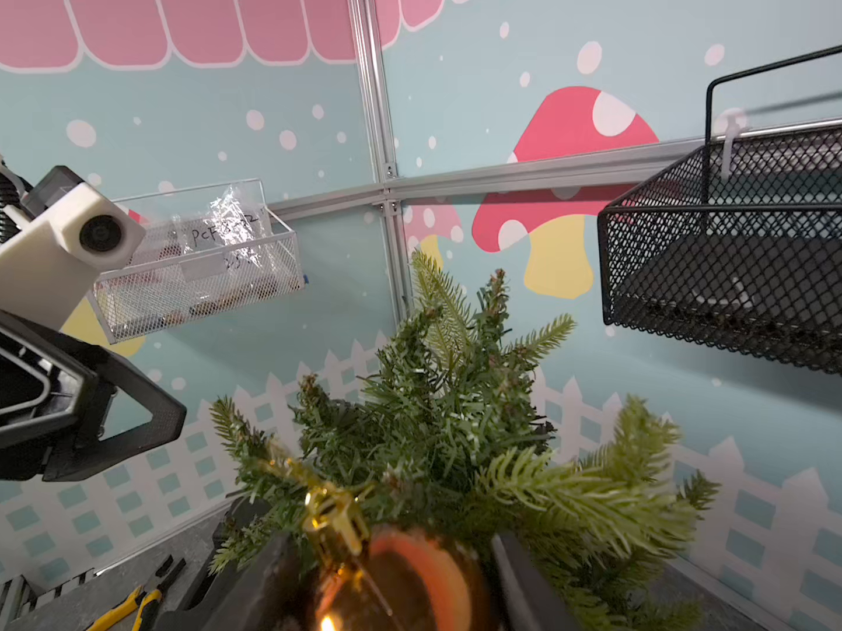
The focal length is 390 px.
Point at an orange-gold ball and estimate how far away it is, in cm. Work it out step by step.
Pixel: (400, 630)
Edge pixels: (307, 613), (495, 613)
Apparent size = 495 − 307 = 188 px
True size ≈ 3.4 cm
Depth = focal length × true size ÷ apparent size = 390 × 3.4 ÷ 188 = 7.1 cm
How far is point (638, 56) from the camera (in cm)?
37.8
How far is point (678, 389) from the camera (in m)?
0.435
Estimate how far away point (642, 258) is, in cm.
25.6
